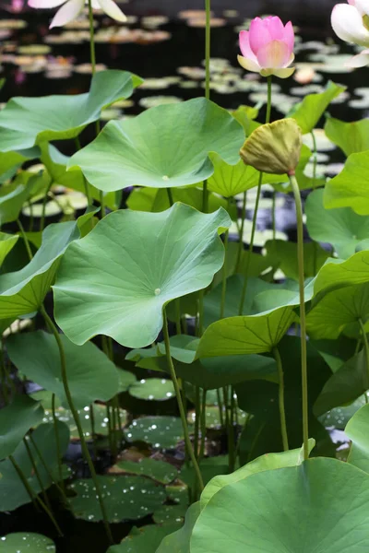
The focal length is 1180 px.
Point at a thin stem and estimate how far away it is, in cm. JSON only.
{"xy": [301, 316], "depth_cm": 182.5}
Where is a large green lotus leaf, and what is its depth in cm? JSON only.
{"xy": [161, 147], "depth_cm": 247.9}
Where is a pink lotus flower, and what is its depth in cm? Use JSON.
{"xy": [267, 47], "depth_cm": 221.9}
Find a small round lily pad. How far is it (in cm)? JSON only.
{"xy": [116, 498], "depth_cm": 269.2}
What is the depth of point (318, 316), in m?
2.249
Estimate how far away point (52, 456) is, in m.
2.676
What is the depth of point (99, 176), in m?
2.359
